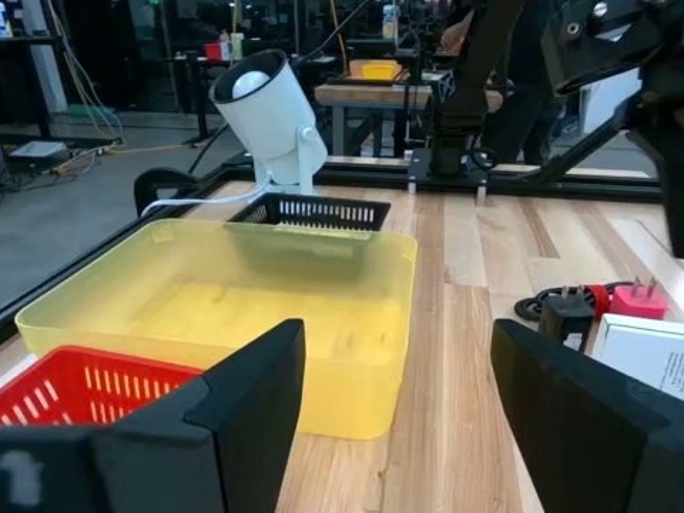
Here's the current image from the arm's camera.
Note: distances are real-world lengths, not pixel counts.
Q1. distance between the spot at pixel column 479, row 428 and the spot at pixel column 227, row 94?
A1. ~51.2cm

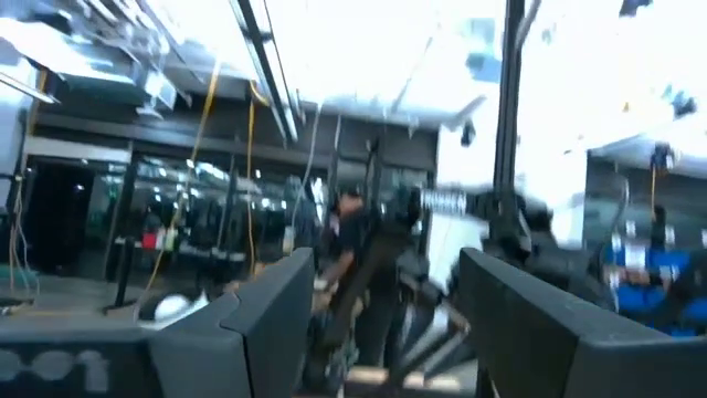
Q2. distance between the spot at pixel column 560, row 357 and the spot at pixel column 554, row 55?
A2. ~367.1cm

